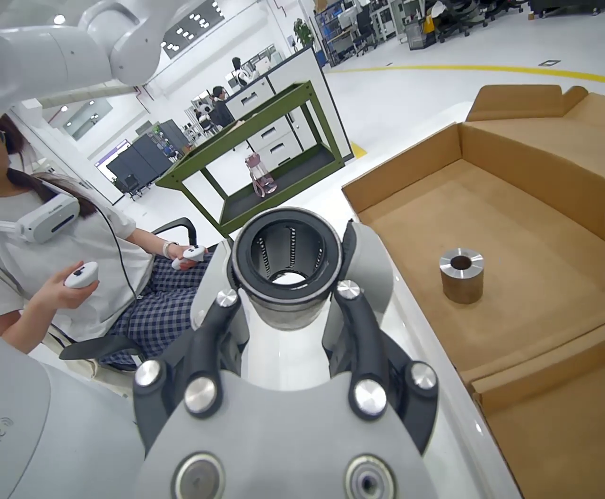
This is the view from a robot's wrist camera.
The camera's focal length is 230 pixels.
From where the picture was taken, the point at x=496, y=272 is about 9 inches away.
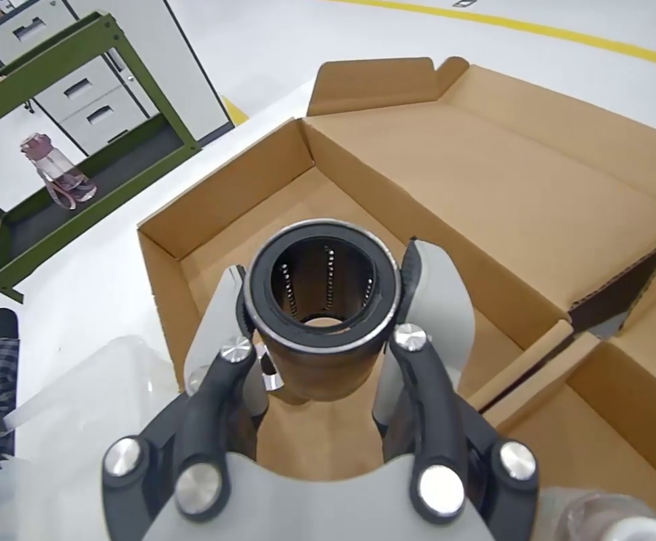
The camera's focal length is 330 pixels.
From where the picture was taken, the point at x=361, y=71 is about 14 inches away.
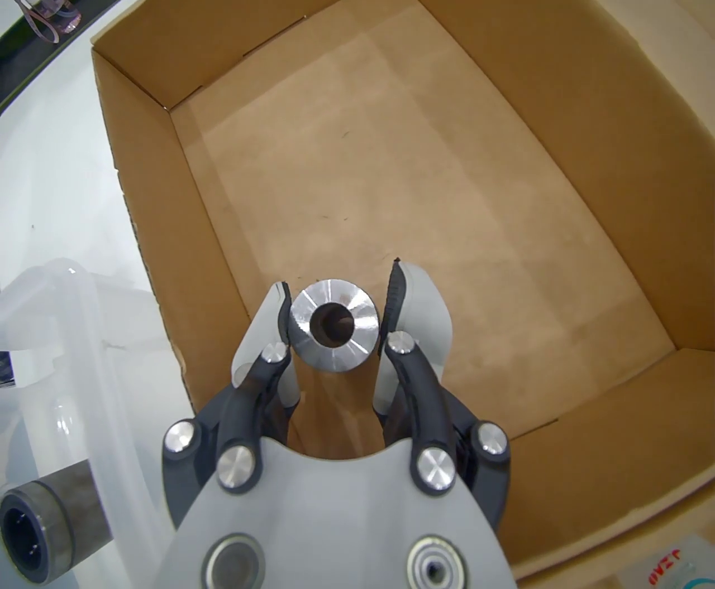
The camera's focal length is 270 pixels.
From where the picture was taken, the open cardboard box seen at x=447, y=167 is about 6 inches away.
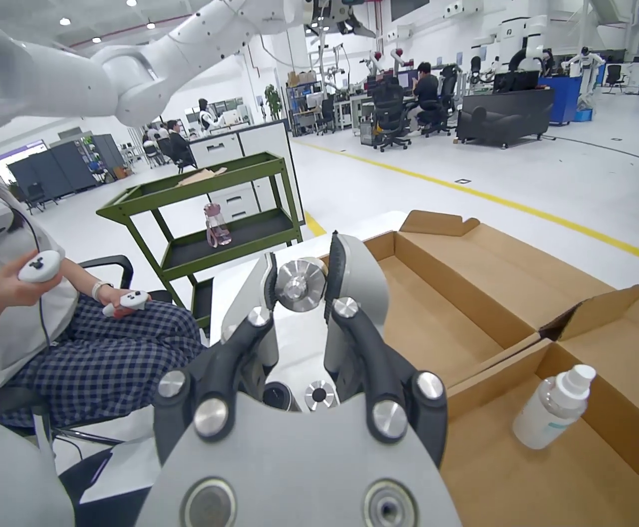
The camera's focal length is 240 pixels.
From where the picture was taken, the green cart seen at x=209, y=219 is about 47 inches away.
